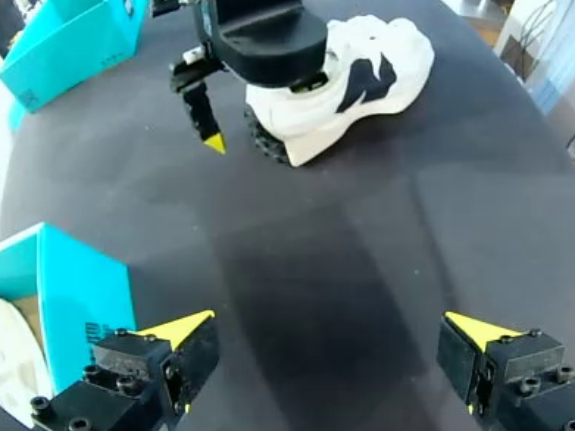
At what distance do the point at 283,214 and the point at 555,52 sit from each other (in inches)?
30.71

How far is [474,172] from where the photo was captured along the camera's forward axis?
1.097 feet

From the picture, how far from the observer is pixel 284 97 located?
0.936 feet

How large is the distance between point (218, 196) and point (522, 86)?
0.511 metres

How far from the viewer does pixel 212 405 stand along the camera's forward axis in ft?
0.899

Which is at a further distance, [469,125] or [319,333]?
[469,125]

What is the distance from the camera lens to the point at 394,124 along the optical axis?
371 mm

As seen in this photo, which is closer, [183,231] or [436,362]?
[436,362]

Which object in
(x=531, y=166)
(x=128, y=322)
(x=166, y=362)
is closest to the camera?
(x=166, y=362)

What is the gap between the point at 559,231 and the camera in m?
0.288

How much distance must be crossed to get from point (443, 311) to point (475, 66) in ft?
1.295

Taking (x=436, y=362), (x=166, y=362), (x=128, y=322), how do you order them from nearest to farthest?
1. (x=166, y=362)
2. (x=436, y=362)
3. (x=128, y=322)

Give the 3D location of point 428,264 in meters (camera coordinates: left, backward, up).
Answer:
(-0.148, -0.303, -0.053)

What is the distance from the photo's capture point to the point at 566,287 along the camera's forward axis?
0.262m

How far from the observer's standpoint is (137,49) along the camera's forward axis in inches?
19.94

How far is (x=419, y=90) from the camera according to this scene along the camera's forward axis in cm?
37.1

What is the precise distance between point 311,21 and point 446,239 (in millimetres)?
259

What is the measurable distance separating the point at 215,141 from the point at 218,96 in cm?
16.8

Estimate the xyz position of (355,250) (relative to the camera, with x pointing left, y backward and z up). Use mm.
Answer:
(-70, -319, -37)

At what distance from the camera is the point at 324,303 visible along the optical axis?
302 mm

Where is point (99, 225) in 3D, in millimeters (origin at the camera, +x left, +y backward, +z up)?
(256, -366, -17)

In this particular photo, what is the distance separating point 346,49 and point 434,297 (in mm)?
279
